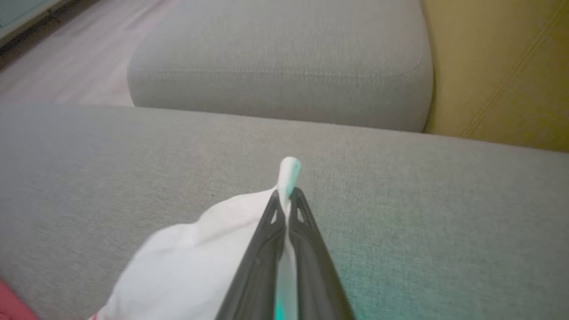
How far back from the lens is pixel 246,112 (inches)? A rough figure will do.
15 in

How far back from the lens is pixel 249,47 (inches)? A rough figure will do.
14 in

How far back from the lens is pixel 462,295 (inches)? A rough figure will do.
5 in

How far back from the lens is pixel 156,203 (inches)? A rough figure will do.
7 in

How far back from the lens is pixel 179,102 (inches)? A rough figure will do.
16 in

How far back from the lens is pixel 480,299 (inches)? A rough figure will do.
5 in

